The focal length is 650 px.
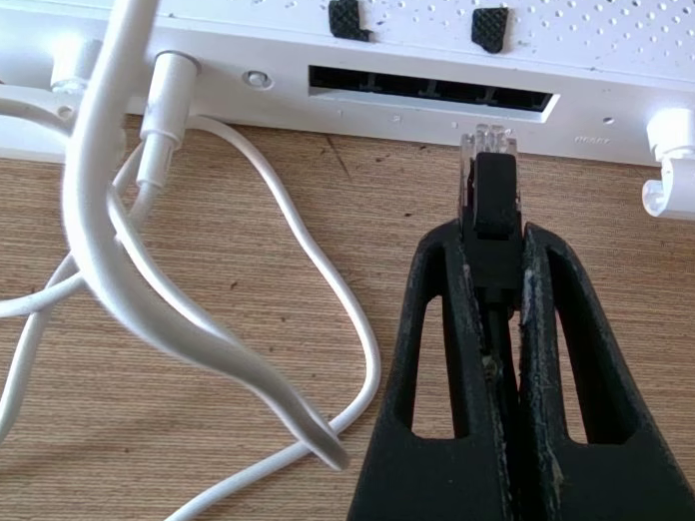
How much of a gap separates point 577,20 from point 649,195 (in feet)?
0.151

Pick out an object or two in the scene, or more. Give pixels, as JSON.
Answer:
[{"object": "ethernet cable", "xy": [488, 166]}]

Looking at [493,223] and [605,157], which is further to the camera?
[605,157]

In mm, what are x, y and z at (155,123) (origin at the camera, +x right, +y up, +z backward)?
(-40, 29, -142)

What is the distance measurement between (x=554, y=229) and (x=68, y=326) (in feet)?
0.384

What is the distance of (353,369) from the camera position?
0.481 feet

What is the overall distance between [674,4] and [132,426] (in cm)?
15.6

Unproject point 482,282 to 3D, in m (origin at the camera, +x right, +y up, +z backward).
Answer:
(0.023, -0.004, -0.109)

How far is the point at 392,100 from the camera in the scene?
0.519ft

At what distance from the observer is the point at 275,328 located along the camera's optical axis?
0.150m

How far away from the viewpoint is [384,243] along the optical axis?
0.159 meters

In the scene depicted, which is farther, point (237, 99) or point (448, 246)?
point (237, 99)

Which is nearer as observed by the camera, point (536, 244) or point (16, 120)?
point (536, 244)

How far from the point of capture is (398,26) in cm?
14.2

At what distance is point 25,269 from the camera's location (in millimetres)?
152

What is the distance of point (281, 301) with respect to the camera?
15.3cm

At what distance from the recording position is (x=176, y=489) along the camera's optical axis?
0.445 ft

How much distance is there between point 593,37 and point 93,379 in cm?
13.4
